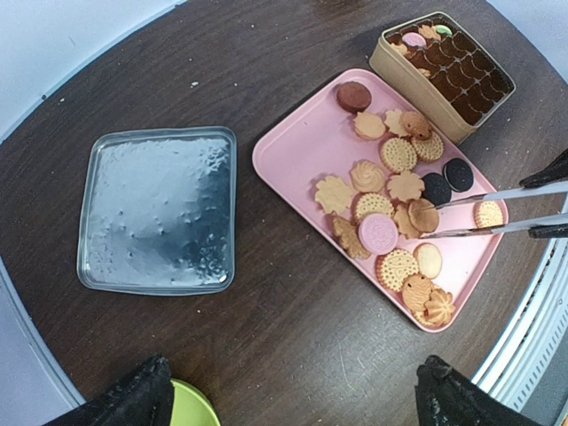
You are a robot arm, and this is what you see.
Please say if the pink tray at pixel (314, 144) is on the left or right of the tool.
right
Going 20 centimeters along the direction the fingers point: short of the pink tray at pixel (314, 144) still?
yes
